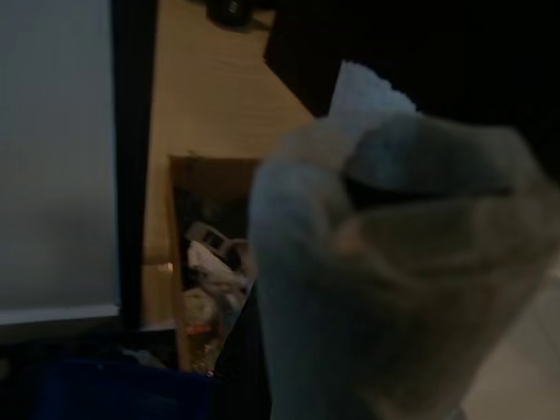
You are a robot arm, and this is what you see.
From the viewpoint of this photo, the spot at pixel (52,227) is 20.2 inches away.
From the viewpoint of this photo, the spot at pixel (151,387) is 27.1 inches away.
From the viewpoint of this photo, the spot at pixel (498,175) is 3.2 inches away.
